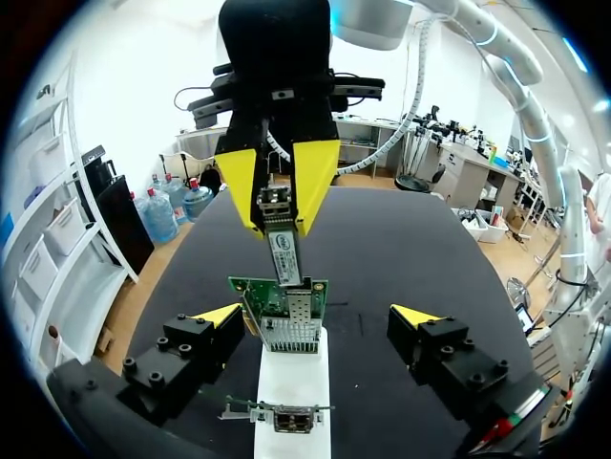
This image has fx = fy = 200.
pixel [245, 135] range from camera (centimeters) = 12
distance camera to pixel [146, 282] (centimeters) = 108
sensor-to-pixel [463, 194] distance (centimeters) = 152
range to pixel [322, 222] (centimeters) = 43
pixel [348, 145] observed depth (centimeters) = 234
